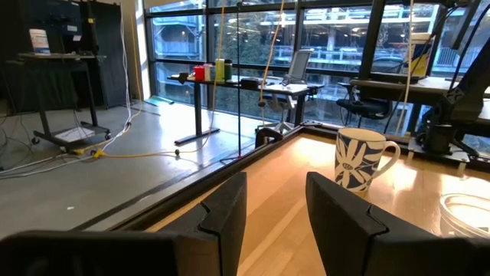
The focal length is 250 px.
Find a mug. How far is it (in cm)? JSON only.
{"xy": [363, 144], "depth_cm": 43.7}
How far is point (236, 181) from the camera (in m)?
0.094
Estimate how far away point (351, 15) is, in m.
2.880
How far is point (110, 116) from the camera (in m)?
3.779
